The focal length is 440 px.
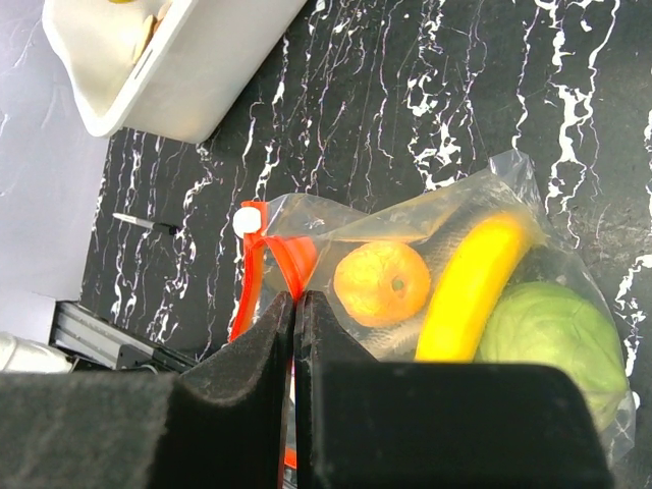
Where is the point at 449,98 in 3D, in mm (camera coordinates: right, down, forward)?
(113, -133, 405)

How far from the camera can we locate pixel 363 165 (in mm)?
449

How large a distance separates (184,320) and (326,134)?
11.93 inches

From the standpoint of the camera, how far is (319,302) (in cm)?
13.4

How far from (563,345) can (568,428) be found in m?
0.249

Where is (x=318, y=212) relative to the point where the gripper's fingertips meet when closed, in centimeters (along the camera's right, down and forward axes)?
(0.2, -5.2, 31.3)

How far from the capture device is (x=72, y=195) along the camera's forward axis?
75.8cm

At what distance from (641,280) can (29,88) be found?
2.712 ft

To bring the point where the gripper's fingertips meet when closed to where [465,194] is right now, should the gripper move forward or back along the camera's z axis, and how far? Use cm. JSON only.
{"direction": "forward", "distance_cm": 23.1}

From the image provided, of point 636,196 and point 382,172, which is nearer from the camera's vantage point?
point 636,196

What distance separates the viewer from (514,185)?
0.360m

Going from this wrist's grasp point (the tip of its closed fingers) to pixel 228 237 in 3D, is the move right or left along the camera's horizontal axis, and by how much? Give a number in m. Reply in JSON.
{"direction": "left", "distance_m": 0.111}

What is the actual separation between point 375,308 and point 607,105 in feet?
0.777

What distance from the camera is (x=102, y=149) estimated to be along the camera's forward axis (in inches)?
29.98

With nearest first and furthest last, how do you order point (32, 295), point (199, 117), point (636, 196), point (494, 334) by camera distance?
point (494, 334)
point (636, 196)
point (199, 117)
point (32, 295)

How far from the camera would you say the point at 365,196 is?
44.2 cm

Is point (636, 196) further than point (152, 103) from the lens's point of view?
No

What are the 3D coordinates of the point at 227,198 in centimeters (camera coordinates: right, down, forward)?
(-12.5, -5.9, 56.0)

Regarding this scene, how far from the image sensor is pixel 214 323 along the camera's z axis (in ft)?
1.787

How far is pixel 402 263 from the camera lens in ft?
0.928

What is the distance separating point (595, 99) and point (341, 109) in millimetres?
235

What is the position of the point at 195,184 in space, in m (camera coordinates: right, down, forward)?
(-0.179, -0.081, 0.602)

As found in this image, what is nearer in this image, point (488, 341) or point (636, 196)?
point (488, 341)

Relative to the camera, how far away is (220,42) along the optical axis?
0.476 m

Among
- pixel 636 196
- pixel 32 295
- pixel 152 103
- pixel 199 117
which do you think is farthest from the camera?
pixel 32 295

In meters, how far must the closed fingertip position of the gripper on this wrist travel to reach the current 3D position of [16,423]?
0.118

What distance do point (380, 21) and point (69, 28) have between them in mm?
442
